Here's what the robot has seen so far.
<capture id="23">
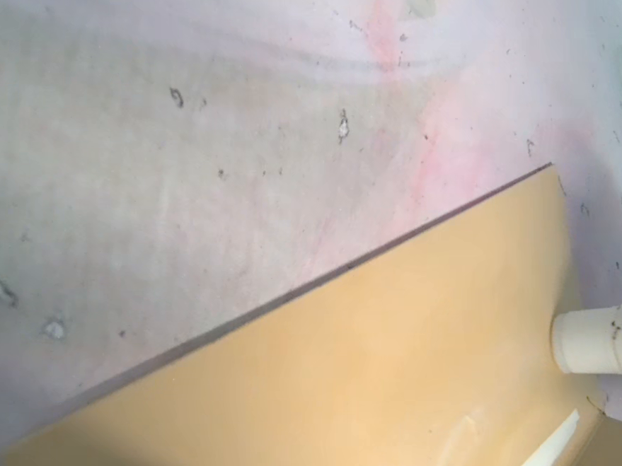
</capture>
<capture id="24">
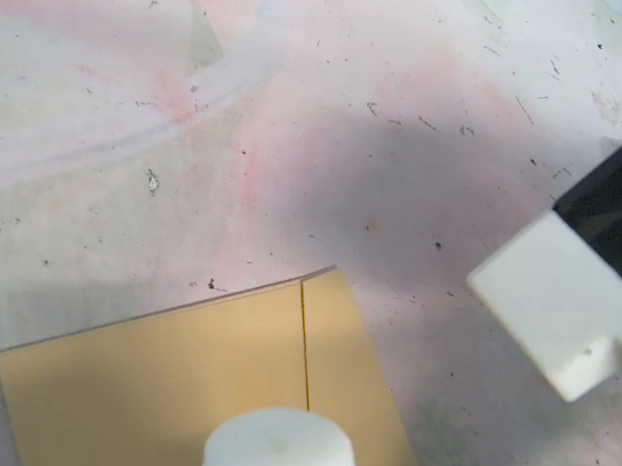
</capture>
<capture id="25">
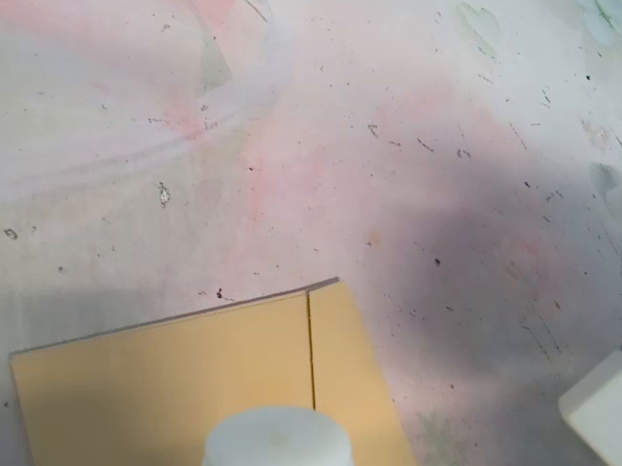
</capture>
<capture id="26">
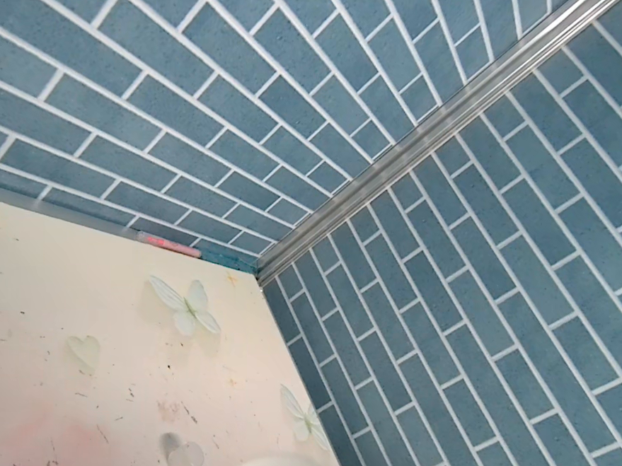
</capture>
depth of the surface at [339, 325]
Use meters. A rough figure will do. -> 0.80 m
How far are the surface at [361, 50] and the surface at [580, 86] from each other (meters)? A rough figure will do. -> 0.32 m
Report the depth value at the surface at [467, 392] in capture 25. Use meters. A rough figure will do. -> 0.18 m
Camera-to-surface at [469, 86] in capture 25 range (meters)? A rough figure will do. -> 0.29 m
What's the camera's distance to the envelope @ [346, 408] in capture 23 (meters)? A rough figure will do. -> 0.11 m
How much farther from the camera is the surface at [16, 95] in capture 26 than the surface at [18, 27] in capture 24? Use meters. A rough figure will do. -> 0.27 m
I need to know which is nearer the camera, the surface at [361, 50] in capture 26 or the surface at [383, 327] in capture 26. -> the surface at [361, 50] in capture 26
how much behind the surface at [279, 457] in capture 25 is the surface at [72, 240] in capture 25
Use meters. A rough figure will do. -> 0.07 m
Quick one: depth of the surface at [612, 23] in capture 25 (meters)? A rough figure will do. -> 0.46 m
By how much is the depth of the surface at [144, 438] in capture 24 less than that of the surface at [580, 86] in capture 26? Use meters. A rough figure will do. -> 0.59 m
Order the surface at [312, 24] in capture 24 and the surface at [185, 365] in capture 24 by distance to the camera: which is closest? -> the surface at [185, 365] in capture 24
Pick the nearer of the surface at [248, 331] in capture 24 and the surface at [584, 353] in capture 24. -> the surface at [584, 353] in capture 24
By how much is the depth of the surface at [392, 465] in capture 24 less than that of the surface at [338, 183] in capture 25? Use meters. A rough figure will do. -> 0.05 m
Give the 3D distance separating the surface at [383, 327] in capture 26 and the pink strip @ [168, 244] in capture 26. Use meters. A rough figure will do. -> 0.36 m
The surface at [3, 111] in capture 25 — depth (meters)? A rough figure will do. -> 0.15 m
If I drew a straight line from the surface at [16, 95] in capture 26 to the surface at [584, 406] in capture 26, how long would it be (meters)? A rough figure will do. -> 0.72 m
